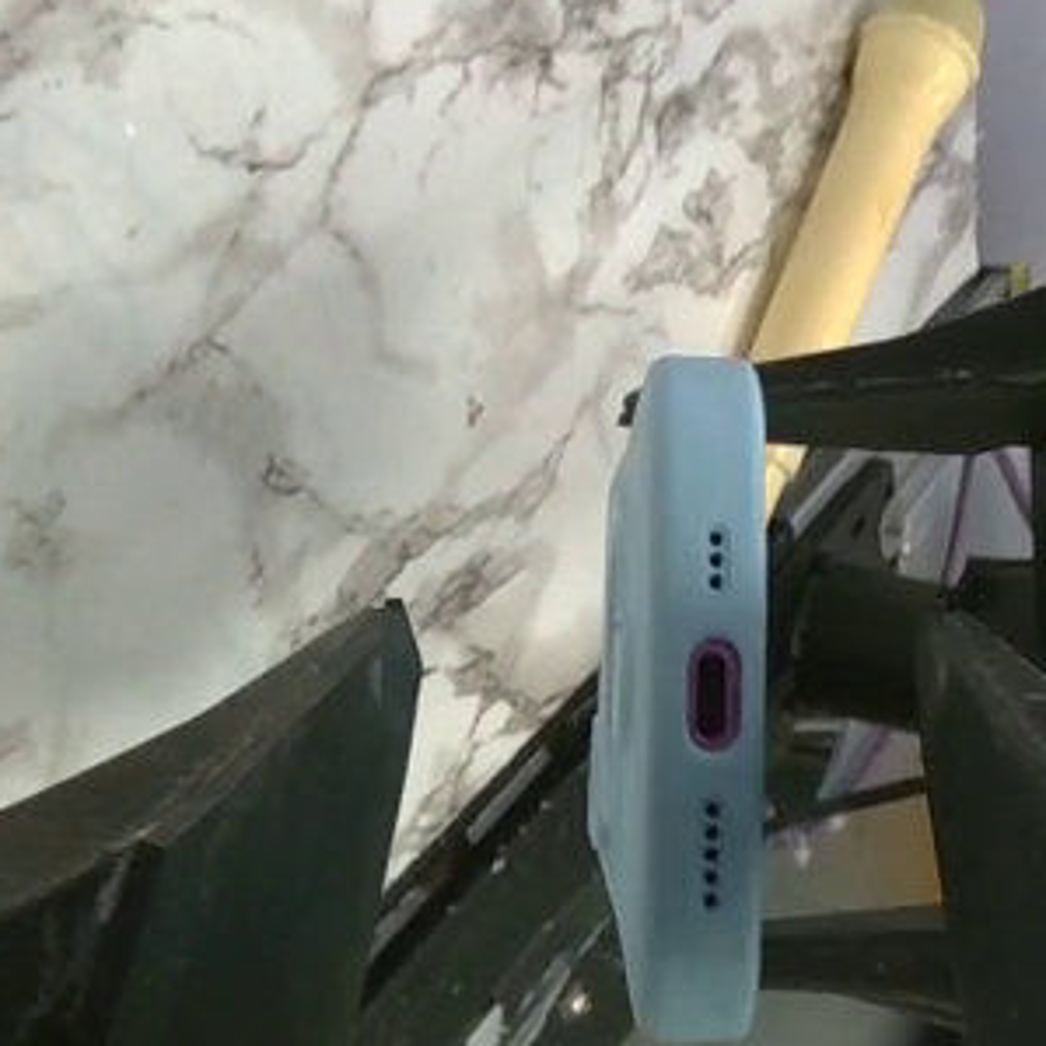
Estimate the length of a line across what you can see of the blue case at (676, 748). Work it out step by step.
True span ≈ 7.1 cm
Edges: (676, 358), (676, 1040)
Span in the image = 1040 - 358 = 682 px
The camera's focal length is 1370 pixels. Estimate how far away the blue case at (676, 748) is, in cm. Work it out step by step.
Distance = focal length × true span / span in the image = 1370 × 7.1 / 682 = 14.3 cm
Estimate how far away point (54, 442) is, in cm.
25.2
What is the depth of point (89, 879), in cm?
7.8
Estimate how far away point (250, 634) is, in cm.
30.3
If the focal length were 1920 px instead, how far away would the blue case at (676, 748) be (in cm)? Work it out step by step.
Distance = focal length × true span / span in the image = 1920 × 7.1 / 682 = 20.0 cm
